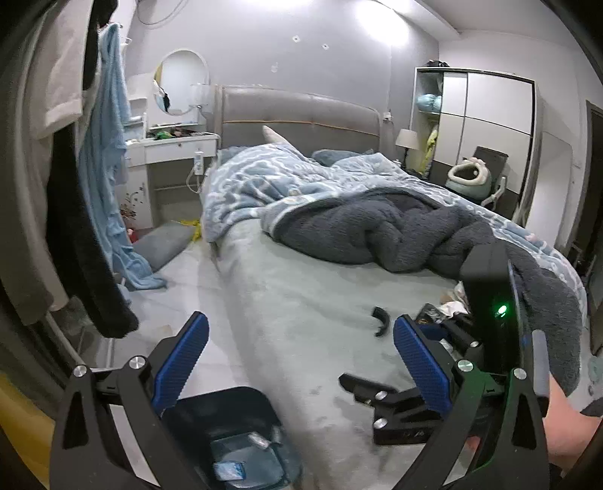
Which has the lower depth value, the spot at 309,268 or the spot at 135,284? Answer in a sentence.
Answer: Of the spot at 309,268 and the spot at 135,284, nearest the camera position is the spot at 309,268.
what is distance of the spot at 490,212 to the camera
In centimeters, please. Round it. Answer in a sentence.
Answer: Looking through the camera, the spot at 490,212 is about 98 centimeters away.
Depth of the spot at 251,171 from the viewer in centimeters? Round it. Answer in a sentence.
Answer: By my estimate, the spot at 251,171 is 94 centimeters from the camera.
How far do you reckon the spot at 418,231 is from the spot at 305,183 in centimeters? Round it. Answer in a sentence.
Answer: The spot at 305,183 lies at a distance from the spot at 418,231 of about 40 centimeters.
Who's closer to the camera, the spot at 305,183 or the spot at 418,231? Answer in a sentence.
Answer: Out of the spot at 305,183 and the spot at 418,231, closest to the camera is the spot at 418,231.
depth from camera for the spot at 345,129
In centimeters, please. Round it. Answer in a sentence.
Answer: The spot at 345,129 lies at roughly 180 centimeters from the camera.
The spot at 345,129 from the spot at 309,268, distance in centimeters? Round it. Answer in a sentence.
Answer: The distance from the spot at 345,129 to the spot at 309,268 is 175 centimeters.
